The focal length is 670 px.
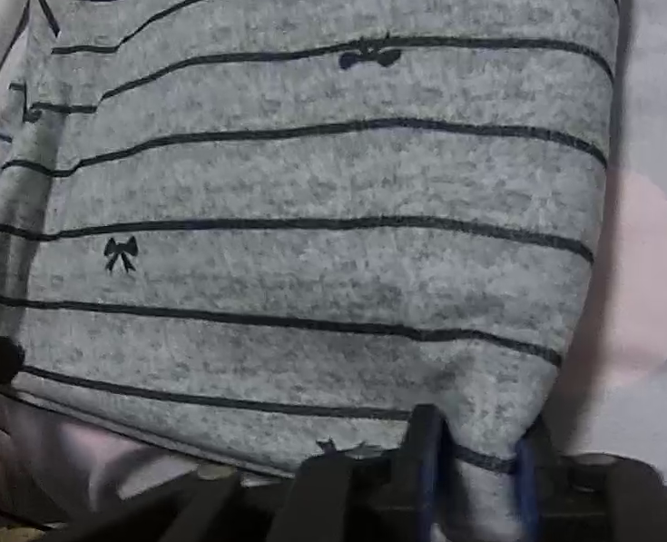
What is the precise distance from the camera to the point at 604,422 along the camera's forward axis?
0.154m

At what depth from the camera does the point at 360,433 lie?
0.483 feet

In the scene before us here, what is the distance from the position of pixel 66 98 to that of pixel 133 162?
0.064 m

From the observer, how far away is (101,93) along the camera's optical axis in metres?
0.241

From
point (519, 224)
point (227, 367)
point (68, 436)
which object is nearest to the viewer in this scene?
point (519, 224)

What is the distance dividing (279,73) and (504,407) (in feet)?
0.359

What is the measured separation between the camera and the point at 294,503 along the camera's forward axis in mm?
83

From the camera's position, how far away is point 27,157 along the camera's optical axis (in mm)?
242

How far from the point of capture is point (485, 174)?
139mm

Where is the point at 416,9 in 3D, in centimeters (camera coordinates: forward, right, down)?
(16.4, 1.9, -6.6)

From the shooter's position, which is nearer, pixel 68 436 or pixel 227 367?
pixel 227 367

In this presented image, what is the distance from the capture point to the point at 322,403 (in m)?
0.151

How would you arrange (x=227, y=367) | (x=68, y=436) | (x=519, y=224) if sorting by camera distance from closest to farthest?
(x=519, y=224), (x=227, y=367), (x=68, y=436)

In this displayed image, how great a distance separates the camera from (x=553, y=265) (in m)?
0.129

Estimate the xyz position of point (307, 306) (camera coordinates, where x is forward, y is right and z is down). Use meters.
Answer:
(0.152, -0.006, 0.008)

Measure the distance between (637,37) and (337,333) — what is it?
0.119 meters

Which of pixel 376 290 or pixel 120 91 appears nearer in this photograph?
pixel 376 290

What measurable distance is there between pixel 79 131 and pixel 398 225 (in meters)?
0.155

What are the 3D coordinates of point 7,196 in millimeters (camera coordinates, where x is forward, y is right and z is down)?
(239, -125, -27)

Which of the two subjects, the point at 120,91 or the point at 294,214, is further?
the point at 120,91

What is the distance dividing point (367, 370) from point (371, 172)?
4.4 centimetres

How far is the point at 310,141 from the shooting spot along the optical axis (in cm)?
16.6

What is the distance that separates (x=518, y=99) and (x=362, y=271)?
0.050m
